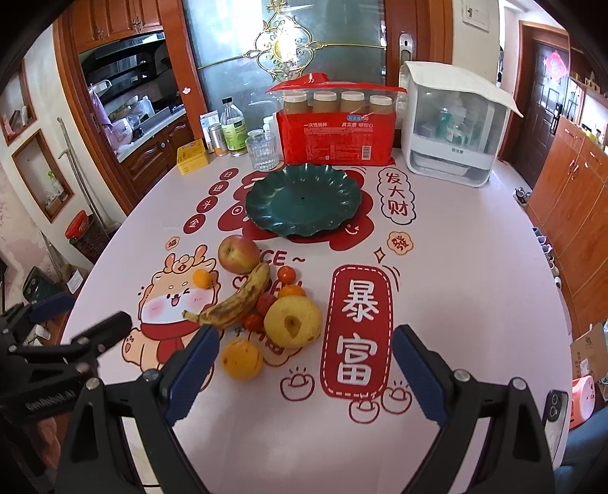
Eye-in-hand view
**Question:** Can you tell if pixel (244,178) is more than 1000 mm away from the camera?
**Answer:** no

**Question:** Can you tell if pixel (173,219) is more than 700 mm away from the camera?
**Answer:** no

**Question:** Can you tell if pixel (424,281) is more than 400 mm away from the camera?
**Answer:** no

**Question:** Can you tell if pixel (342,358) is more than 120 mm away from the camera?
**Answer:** yes

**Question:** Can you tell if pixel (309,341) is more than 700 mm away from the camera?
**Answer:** no

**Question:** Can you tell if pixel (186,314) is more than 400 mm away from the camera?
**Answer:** no

